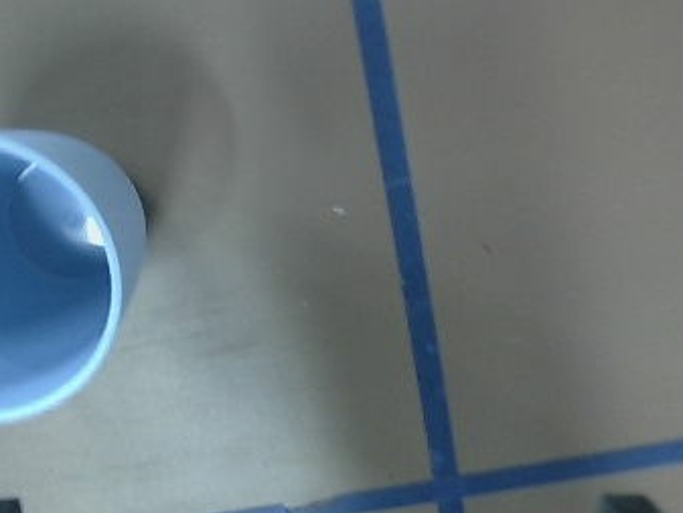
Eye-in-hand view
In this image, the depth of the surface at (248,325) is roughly 34.9 cm.
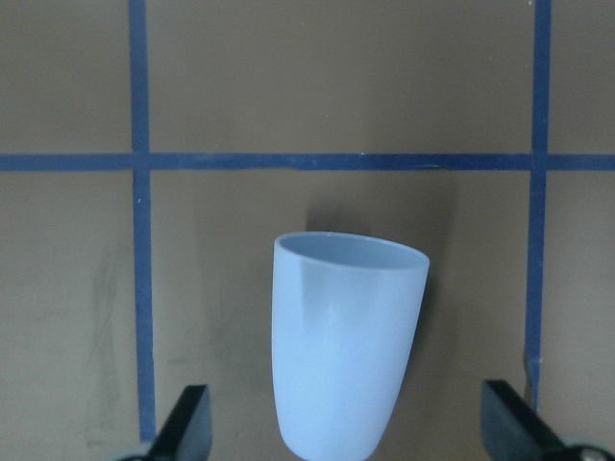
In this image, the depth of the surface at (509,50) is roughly 26.2 cm.
